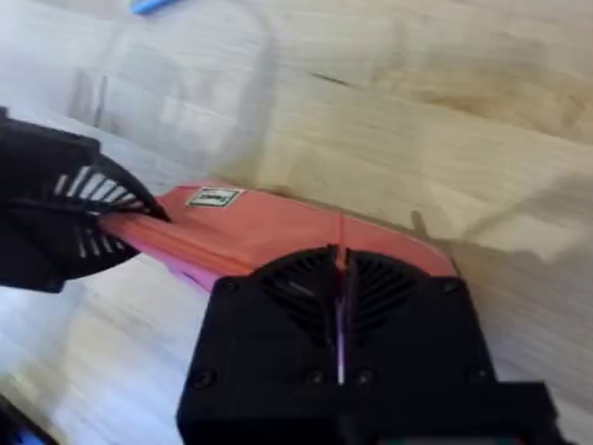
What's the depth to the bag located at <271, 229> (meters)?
0.243 meters
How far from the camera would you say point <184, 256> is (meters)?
0.233 meters
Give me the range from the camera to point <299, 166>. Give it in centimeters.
32.0 centimeters
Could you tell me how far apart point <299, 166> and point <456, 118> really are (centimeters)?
11.1 centimeters
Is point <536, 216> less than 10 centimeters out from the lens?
No
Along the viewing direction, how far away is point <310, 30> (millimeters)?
314 millimeters
